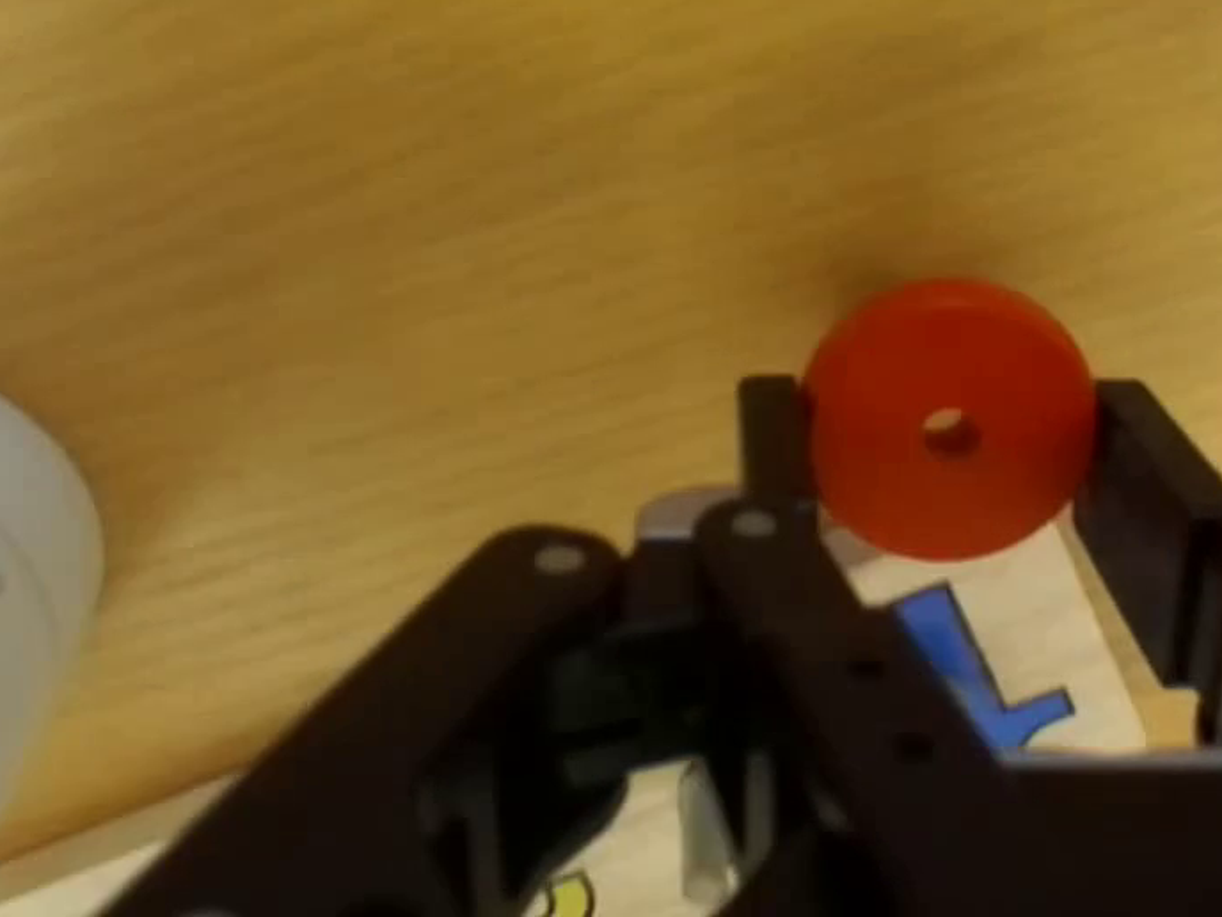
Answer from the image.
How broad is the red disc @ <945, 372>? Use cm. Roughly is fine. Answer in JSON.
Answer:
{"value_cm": 3}
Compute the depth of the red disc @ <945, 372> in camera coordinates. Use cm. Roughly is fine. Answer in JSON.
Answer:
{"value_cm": 15}
